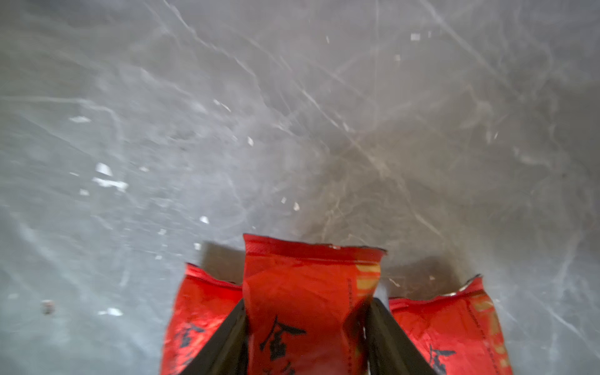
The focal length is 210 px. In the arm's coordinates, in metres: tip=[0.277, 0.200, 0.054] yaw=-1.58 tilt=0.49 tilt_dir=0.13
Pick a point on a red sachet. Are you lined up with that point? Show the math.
Red sachet: pixel (317, 336)
Where the gripper would land: (307, 308)
Gap right in the image ≈ 0.005 m
Gap up in the image ≈ -0.001 m
Image right, in the arm's axes = (cos(yaw), sin(yaw)) = (cos(-1.58), sin(-1.58)) = (-0.009, -1.000)
Image up, in the arm's axes = (-sin(yaw), cos(yaw)) = (1.000, -0.009)
Move = gap right × image right + gap up × image up = 0.005 × (-0.009, -1.000) + (-0.001) × (1.000, -0.009) = (-0.001, -0.005) m
New position = tip + move = (0.277, 0.200) + (-0.001, -0.005) = (0.276, 0.195) m
Distance to move = √((-0.001)² + (-0.005)²) = 0.005 m
Lined up (within 0.02 m)? 0.005 < 0.02, so yes
